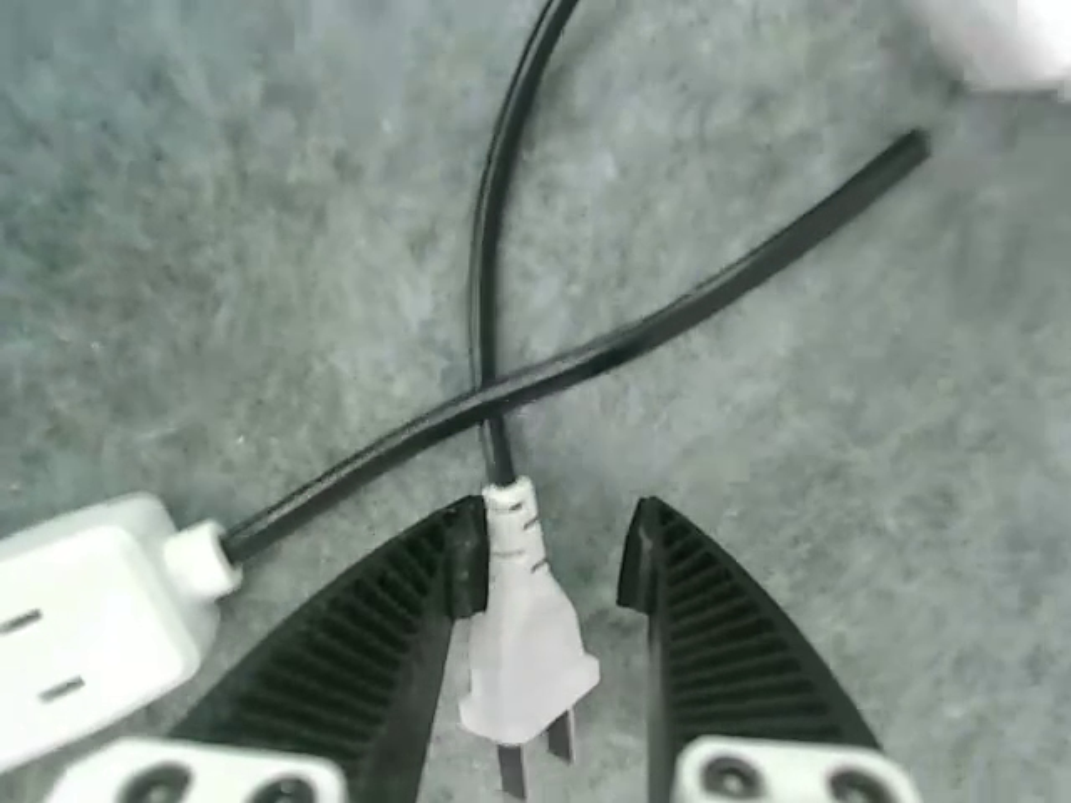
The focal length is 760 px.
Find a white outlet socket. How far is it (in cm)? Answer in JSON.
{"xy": [86, 626], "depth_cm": 11.7}
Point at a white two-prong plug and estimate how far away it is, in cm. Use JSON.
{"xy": [524, 646], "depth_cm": 13.0}
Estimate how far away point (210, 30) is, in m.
0.118
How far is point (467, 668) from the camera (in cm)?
14.0
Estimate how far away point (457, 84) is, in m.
0.123
